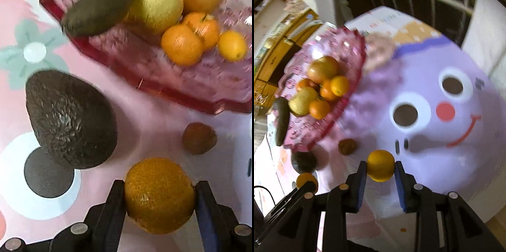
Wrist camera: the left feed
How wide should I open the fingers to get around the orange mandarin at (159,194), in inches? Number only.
1.3

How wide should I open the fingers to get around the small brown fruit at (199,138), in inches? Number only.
1.3

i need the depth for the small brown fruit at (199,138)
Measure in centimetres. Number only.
19.4

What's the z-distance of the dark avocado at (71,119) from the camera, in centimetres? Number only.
12.5

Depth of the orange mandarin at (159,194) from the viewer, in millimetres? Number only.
99

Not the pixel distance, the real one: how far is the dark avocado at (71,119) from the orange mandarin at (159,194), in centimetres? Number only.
6.8

